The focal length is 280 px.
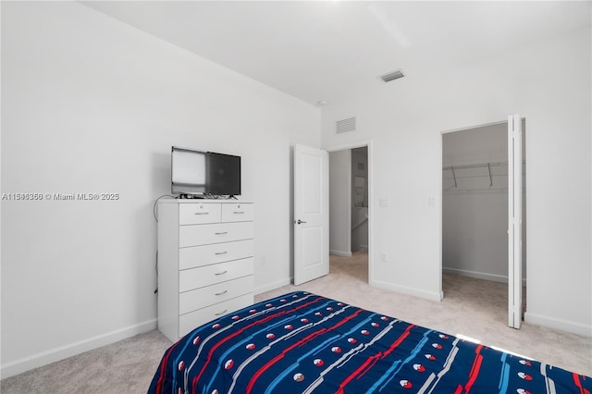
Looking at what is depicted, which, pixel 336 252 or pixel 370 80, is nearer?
pixel 370 80

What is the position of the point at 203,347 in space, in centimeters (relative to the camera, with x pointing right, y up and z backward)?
(-41, -66, -122)

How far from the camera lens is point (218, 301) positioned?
8.27ft

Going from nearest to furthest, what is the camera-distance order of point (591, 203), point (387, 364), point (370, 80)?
point (387, 364), point (591, 203), point (370, 80)

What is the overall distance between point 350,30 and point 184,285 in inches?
106

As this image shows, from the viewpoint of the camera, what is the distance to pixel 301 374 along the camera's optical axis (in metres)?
1.01

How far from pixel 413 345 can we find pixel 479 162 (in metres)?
3.88

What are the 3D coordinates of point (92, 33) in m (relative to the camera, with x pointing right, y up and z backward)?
(-1.69, 1.35, -2.28)

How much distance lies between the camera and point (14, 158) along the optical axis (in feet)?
6.36

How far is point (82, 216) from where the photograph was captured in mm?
2209

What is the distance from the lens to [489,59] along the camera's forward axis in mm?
2975

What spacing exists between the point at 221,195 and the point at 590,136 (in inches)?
137

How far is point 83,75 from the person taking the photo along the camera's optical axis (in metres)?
2.24

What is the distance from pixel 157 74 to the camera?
2.65 metres

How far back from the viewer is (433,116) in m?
3.36

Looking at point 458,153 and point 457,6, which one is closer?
point 457,6

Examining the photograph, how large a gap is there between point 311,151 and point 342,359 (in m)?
3.26

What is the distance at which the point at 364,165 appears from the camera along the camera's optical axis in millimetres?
7254

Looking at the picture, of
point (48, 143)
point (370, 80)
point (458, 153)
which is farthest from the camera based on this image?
point (458, 153)

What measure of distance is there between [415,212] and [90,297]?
11.4 feet

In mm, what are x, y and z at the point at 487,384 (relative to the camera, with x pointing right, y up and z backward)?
(666, -653, -961)

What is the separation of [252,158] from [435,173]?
2.26 meters

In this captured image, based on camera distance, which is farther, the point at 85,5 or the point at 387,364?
the point at 85,5
